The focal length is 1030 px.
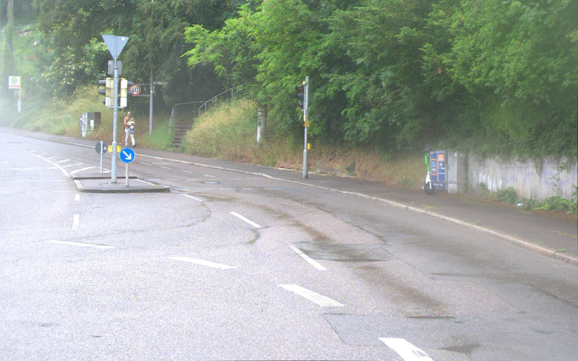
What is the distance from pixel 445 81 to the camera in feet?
84.5

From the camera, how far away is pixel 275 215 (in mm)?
20946

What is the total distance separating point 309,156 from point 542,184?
16481 mm

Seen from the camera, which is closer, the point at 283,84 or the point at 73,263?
the point at 73,263

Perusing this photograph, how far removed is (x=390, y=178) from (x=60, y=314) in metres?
23.4

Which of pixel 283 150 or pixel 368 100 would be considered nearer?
pixel 368 100

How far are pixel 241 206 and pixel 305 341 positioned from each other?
48.2 ft

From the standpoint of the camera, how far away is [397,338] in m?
8.61

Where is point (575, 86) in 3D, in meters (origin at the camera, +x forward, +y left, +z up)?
(18.92, -5.30, 1.65)

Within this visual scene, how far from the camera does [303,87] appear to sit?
35.3m

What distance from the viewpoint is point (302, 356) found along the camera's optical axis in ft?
25.5

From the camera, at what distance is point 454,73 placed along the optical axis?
2538 cm

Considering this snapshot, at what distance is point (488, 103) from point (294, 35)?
1359 centimetres

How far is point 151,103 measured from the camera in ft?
181

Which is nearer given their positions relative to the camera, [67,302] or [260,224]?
[67,302]

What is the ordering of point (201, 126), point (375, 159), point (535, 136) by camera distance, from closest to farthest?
1. point (535, 136)
2. point (375, 159)
3. point (201, 126)

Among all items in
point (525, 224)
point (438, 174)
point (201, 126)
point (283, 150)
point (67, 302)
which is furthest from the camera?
point (201, 126)

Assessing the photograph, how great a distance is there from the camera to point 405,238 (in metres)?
17.2

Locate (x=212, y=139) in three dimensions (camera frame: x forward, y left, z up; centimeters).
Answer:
(4596, 332, 165)

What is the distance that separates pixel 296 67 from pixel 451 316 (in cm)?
2565

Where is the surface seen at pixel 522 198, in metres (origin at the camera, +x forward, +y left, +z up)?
(23.67, -5.39, -0.49)

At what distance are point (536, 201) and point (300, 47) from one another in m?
14.2

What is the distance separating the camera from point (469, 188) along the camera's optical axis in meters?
26.6
